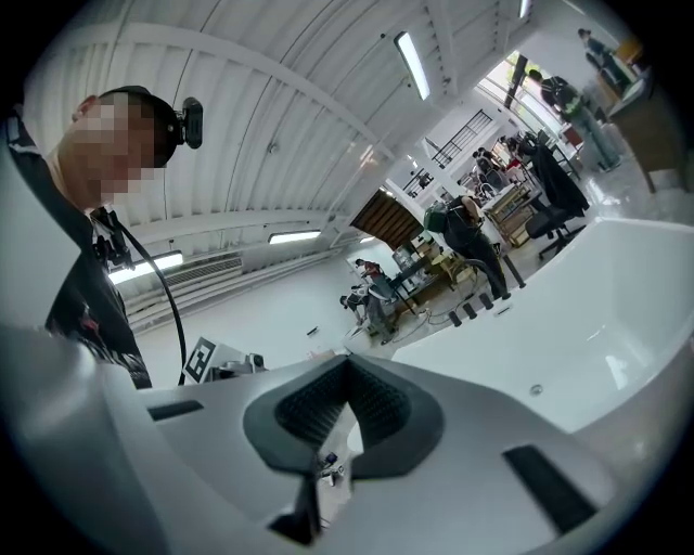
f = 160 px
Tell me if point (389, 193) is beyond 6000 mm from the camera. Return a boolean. False
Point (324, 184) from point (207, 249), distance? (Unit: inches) 78.8 in
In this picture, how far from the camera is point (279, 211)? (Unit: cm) 224.2 cm
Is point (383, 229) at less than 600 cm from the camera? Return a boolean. True
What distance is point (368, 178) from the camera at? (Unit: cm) 299.5 cm
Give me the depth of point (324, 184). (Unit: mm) 2454 mm
